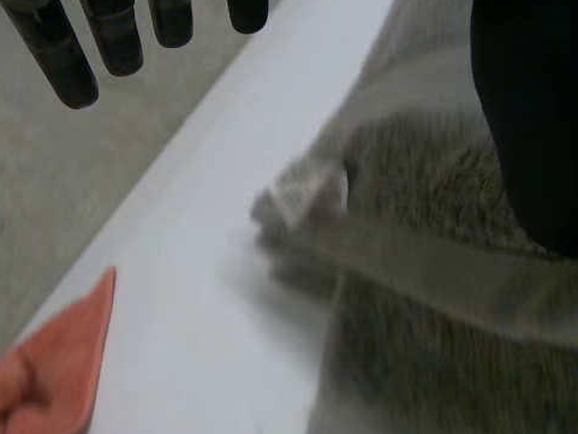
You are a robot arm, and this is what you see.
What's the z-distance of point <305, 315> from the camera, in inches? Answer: 7.9 in.
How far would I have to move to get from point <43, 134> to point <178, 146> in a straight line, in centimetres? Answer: 17.4 cm.
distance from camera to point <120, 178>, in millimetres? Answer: 634 mm.
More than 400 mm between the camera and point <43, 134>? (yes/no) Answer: Yes.
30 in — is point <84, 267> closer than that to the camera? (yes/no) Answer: Yes.
